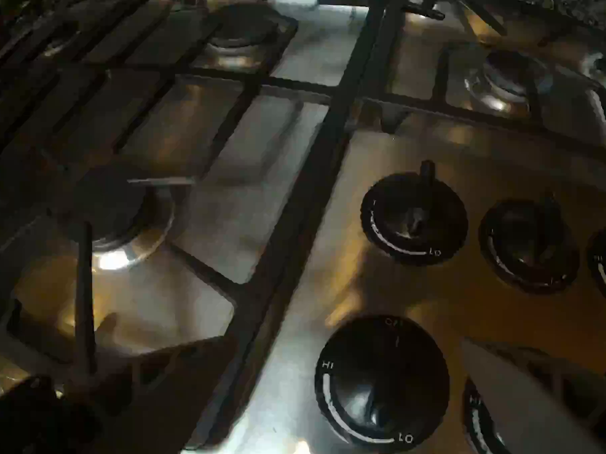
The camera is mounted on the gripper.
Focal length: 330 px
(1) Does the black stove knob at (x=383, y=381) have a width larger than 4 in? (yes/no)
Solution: no
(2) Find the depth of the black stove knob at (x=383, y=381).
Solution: 6.1 in
